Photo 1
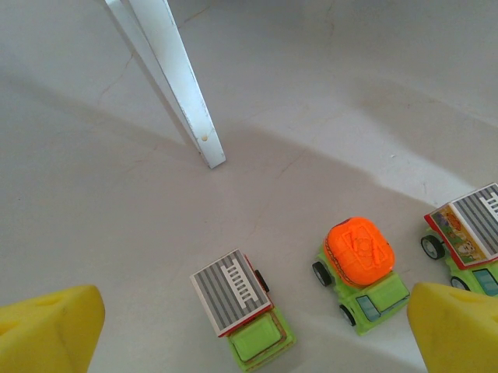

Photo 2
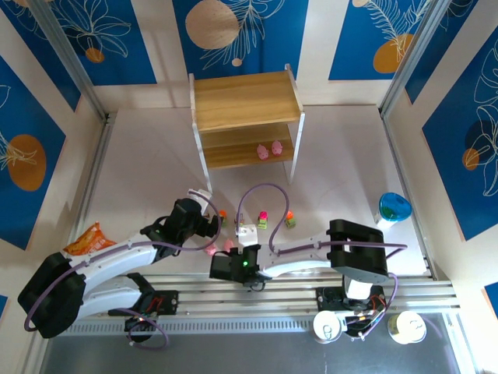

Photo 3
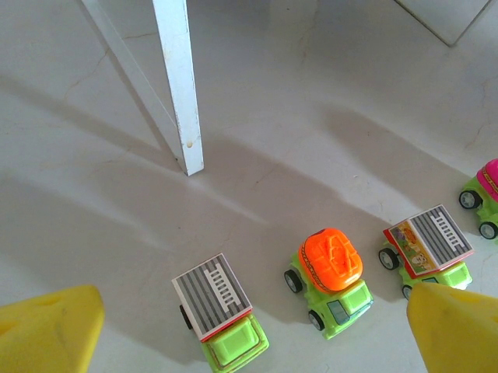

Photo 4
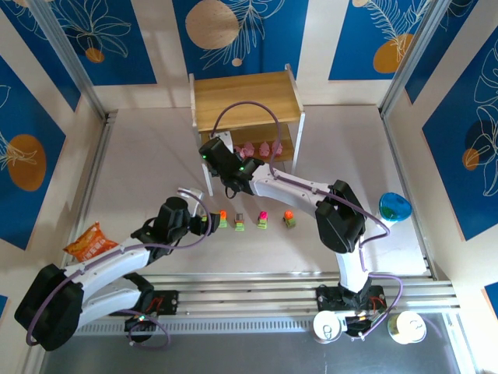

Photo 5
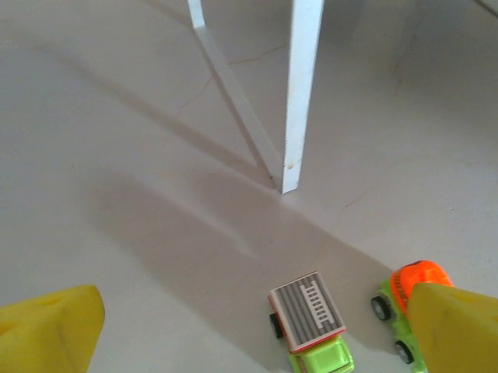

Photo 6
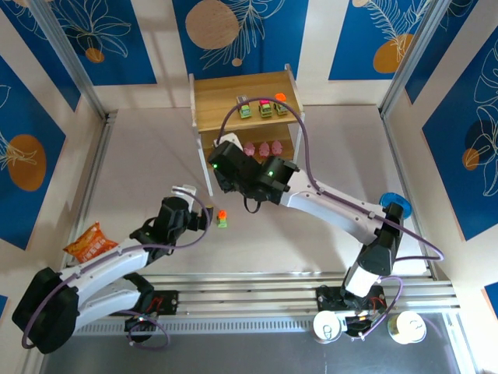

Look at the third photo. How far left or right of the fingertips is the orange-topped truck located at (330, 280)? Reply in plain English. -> Best guess: 3.6 centimetres to the right.
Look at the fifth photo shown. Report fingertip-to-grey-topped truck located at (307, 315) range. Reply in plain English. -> I'd put it at 5.9 centimetres.
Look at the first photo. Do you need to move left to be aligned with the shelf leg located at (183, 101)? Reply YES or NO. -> YES
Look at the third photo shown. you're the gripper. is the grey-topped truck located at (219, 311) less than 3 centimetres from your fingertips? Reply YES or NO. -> NO
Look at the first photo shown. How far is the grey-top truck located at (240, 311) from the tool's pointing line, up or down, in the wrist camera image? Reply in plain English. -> 3.1 centimetres down in the tool frame.
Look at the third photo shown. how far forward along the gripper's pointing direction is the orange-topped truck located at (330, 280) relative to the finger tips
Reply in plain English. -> 4.1 centimetres in the pointing direction.
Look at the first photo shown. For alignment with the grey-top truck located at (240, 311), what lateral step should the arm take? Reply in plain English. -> For the grey-top truck located at (240, 311): 0.5 centimetres to the left.
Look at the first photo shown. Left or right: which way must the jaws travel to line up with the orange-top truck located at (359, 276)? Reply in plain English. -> Pretty sure it's right.
